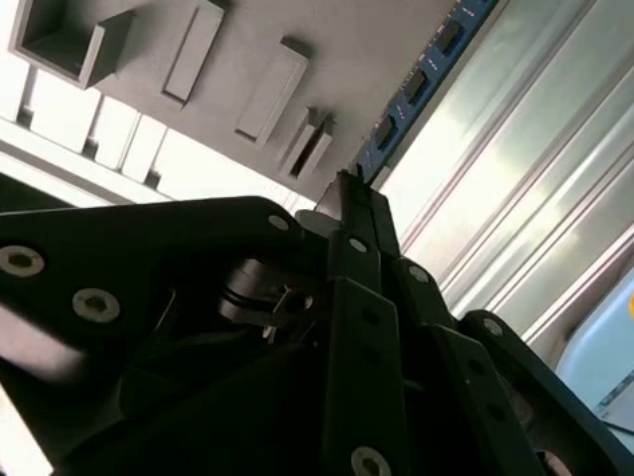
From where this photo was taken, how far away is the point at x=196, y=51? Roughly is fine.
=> approximately 272 mm
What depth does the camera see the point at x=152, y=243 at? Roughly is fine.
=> approximately 89 mm
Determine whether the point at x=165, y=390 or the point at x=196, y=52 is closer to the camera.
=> the point at x=165, y=390
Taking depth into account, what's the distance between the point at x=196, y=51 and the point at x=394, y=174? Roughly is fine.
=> approximately 131 mm
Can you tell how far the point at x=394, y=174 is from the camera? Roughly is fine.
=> approximately 318 mm
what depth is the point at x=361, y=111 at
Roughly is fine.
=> approximately 295 mm
